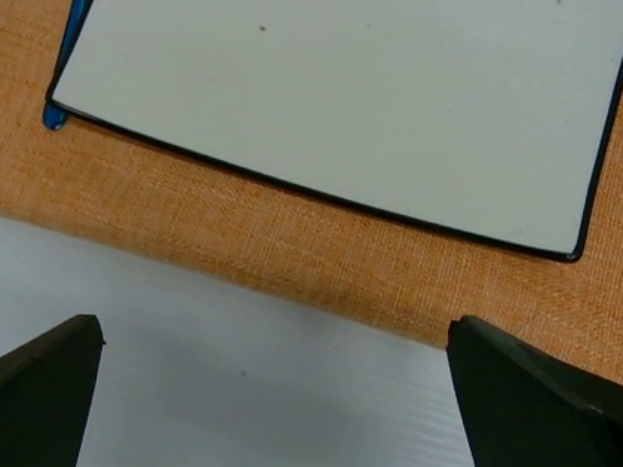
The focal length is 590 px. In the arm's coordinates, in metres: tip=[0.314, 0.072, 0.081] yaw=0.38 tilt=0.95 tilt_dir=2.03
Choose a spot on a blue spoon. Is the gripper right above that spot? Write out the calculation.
Blue spoon: at (54, 117)
Spot straight below the gripper: (300, 316)
Offset right in the image ≈ -0.107 m
Offset up in the image ≈ 0.087 m
Image right, in the arm's axes = (cos(yaw), sin(yaw)) = (cos(0.38), sin(0.38)) = (0.929, 0.371)
Image up, in the arm's axes = (-sin(yaw), cos(yaw)) = (-0.371, 0.929)
Move = offset right · image right + offset up · image up = -0.107 · (0.929, 0.371) + 0.087 · (-0.371, 0.929) = (-0.132, 0.041) m
Target = tip + move = (0.314, 0.072) + (-0.132, 0.041) = (0.182, 0.113) m
Length of the move = √((-0.132)² + 0.041²) = 0.138 m
Lined up (within 0.02 m)? 0.138 ≥ 0.02, so no
